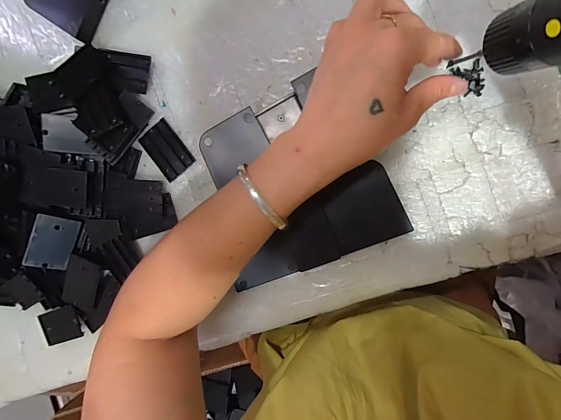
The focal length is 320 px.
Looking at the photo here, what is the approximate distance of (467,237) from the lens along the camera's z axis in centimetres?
27.3

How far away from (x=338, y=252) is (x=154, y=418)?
0.175 metres

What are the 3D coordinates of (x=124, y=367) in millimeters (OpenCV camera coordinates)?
(-102, 104, 212)

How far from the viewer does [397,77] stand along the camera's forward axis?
17.9cm

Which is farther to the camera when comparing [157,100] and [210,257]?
[157,100]

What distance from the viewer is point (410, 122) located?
20.1 cm

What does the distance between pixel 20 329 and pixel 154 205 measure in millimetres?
223

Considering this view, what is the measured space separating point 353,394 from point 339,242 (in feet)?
0.372

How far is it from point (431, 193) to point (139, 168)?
0.283 meters

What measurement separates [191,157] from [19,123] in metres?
0.166

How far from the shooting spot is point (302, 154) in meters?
0.197

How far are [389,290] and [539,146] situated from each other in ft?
0.574

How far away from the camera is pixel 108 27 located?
0.323 meters

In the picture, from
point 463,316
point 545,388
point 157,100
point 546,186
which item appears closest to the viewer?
point 545,388

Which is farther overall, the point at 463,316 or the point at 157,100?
the point at 463,316

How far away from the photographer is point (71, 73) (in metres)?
0.302

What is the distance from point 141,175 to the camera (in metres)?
0.325

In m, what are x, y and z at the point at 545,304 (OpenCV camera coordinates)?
(0.689, 0.245, 0.795)

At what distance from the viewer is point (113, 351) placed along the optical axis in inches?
8.76

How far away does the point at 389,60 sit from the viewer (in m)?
0.173

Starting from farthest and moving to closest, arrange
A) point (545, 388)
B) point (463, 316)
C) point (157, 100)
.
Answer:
point (463, 316), point (157, 100), point (545, 388)

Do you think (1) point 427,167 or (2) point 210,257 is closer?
(2) point 210,257

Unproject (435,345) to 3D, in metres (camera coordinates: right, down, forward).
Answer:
(0.120, 0.104, 0.239)
